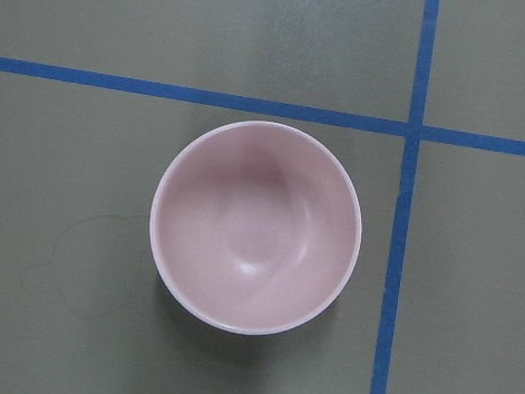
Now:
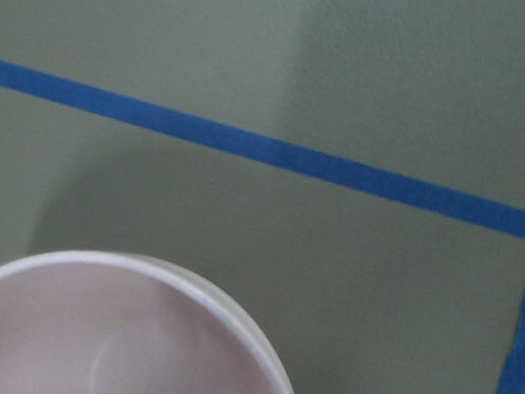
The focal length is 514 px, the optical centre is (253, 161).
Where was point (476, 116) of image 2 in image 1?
[364, 75]
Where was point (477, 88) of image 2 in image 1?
[363, 61]
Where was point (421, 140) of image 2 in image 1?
[338, 90]
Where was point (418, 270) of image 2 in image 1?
[345, 159]
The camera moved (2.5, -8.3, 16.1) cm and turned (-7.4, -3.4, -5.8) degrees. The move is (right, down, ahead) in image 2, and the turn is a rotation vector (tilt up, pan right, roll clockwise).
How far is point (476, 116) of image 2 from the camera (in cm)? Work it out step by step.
Same point in image 1: (364, 75)
Lens distortion: small
Without the rotation = (364, 75) rotated by (7.4, 3.4, 5.8) degrees = (412, 17)
Disparity in y = 17 - 116 = -99 px
Pixels from centre = 17 - 161 = -144 px
Depth = (focal length · move down - pixels from centre · move ahead) / disparity = (514 · (-8.3) - (-144) · 16.1) / (-99) = (-4266.2 - (-2318.4)) / (-99) = -1947.8 / (-99) = 19.7 cm
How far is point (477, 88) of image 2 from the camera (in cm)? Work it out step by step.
Same point in image 1: (363, 61)
Lens distortion: small
Without the rotation = (363, 61) rotated by (7.4, 3.4, 5.8) degrees = (413, 2)
Disparity in y = 2 - 88 = -86 px
Pixels from centre = 2 - 161 = -159 px
Depth = (focal length · move down - pixels from centre · move ahead) / disparity = (514 · (-8.3) - (-159) · 16.1) / (-86) = (-4266.2 - (-2559.9)) / (-86) = -1706.3 / (-86) = 19.8 cm
